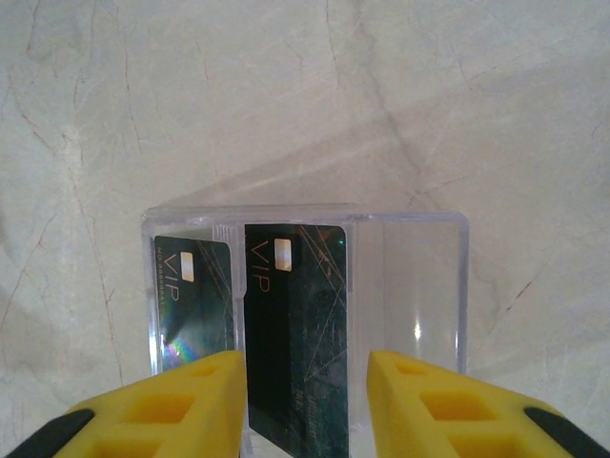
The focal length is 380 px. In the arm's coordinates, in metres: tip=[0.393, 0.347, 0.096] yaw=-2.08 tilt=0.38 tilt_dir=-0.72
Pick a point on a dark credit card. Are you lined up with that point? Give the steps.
Dark credit card: pixel (315, 428)
Spot straight below the gripper: (299, 337)
Error right in the picture: about 0.004 m
Error up in the picture: about -0.030 m
Picture right, in the arm's axes = (cos(yaw), sin(yaw)) = (cos(-2.08), sin(-2.08)) = (-0.487, -0.873)
Picture up, in the arm's axes = (-sin(yaw), cos(yaw)) = (0.873, -0.487)
Move = error right * picture right + error up * picture up = 0.004 * (-0.487, -0.873) + (-0.030) * (0.873, -0.487) = (-0.028, 0.011) m
Goal = tip + move = (0.393, 0.347) + (-0.028, 0.011) = (0.365, 0.358) m
Length of the move = sqrt((-0.028)^2 + 0.011^2) = 0.030 m
Lined up (within 0.02 m)? 0.030 >= 0.02, so no
